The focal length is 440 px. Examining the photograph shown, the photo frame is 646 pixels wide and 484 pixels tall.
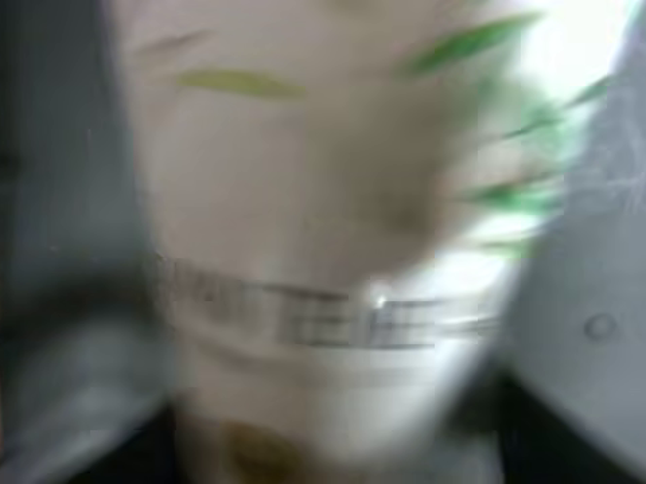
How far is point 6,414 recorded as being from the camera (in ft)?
0.333

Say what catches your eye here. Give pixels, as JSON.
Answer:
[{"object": "pale packet", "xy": [337, 256]}]

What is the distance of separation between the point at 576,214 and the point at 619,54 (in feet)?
0.090

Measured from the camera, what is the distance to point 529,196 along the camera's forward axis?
7.5 cm

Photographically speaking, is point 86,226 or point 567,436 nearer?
point 567,436

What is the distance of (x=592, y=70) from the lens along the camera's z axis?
0.068m

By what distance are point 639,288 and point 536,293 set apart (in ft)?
0.064

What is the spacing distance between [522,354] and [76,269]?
94 mm

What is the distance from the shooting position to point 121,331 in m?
0.093

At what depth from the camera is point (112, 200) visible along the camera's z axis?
84 mm

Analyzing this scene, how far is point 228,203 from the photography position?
0.073 metres

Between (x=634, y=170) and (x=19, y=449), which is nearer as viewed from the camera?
(x=634, y=170)

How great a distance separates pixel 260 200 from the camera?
0.071m

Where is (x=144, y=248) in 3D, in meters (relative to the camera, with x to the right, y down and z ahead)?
(-0.034, 0.001, 0.086)

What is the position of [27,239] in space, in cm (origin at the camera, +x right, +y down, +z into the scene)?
(-5.7, 0.0, 8.8)

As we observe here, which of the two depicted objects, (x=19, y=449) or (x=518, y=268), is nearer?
(x=518, y=268)

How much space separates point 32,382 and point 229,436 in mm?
55

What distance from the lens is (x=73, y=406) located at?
102mm
